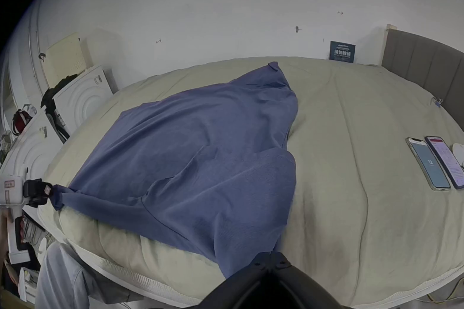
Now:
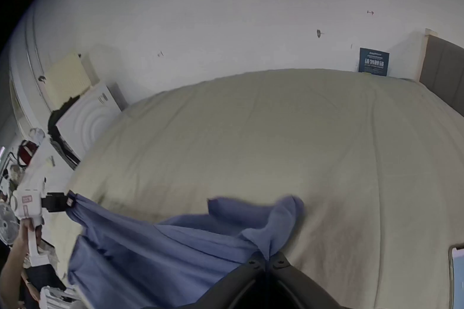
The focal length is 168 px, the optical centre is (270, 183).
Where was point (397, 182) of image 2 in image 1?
[352, 102]
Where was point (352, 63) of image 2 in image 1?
[324, 53]
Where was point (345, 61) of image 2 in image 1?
[317, 52]
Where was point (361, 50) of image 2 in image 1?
[332, 43]
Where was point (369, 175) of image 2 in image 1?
[332, 98]
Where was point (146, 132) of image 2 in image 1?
[150, 94]
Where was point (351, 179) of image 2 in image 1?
[319, 99]
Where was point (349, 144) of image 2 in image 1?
[317, 86]
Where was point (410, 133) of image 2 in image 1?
[364, 85]
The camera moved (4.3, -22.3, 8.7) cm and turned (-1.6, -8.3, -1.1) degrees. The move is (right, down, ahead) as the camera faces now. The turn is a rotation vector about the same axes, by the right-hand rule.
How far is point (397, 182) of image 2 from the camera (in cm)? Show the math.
Same point in image 1: (352, 102)
Lens distortion: too large to triangulate
Estimated depth: about 25.7 cm
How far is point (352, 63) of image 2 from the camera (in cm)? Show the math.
Same point in image 1: (324, 53)
Lens distortion: too large to triangulate
Estimated depth: about 68.5 cm
